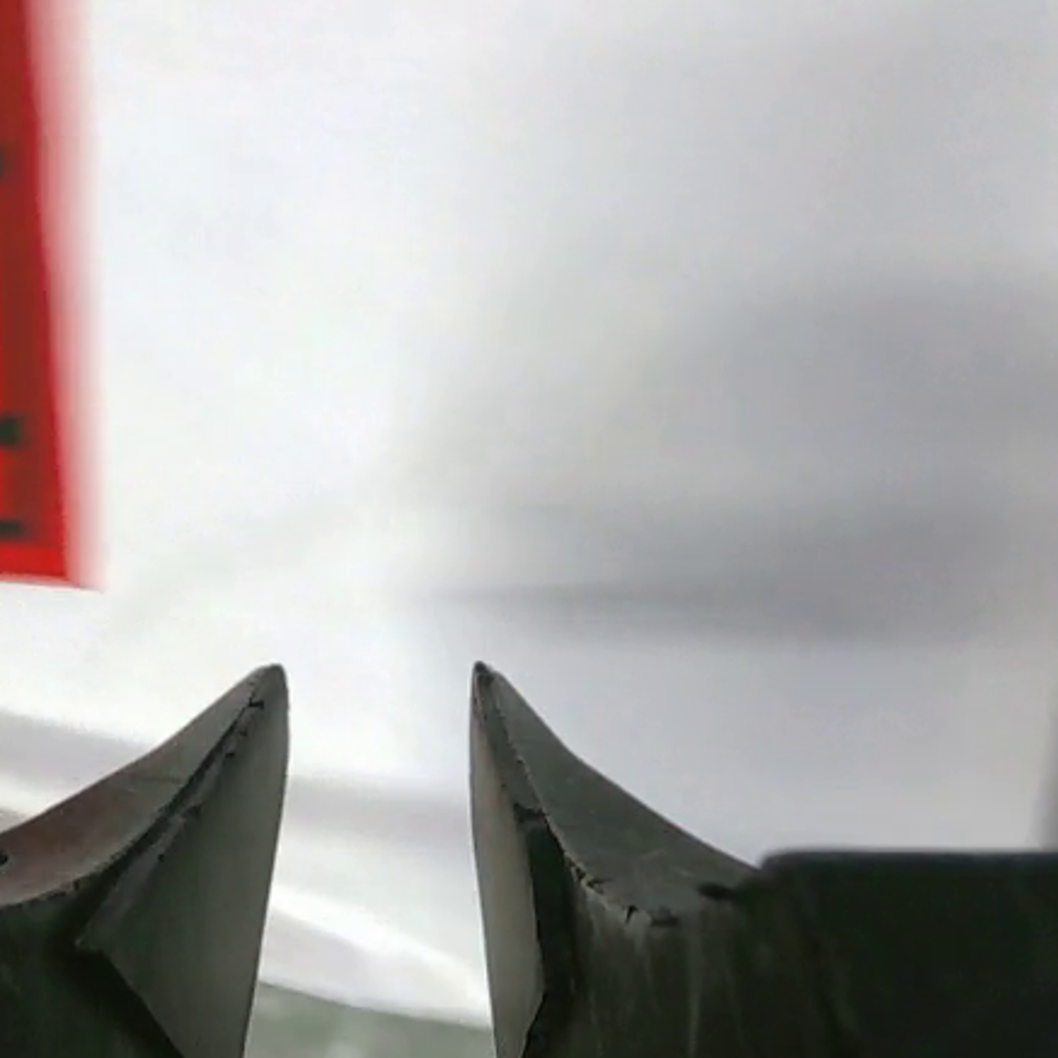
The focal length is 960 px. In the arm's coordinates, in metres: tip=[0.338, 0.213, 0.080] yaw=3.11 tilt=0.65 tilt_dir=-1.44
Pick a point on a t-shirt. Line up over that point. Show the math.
T-shirt: at (95, 357)
Spot straight below the gripper: (426, 589)
Gap right in the picture ≈ -0.073 m
Gap up in the picture ≈ 0.052 m
Picture right, in the arm's axes = (cos(yaw), sin(yaw)) = (cos(3.11), sin(3.11)) = (-1.000, 0.032)
Picture up, in the arm's axes = (-sin(yaw), cos(yaw)) = (-0.032, -1.000)
Move = gap right * picture right + gap up * picture up = -0.073 * (-1.000, 0.032) + 0.052 * (-0.032, -1.000) = (0.071, -0.054) m
New position = tip + move = (0.338, 0.213) + (0.071, -0.054) = (0.409, 0.159) m
Length of the move = sqrt(0.071^2 + (-0.054)^2) = 0.089 m
Lined up already (within 0.02 m)? 0.089 >= 0.02, so no
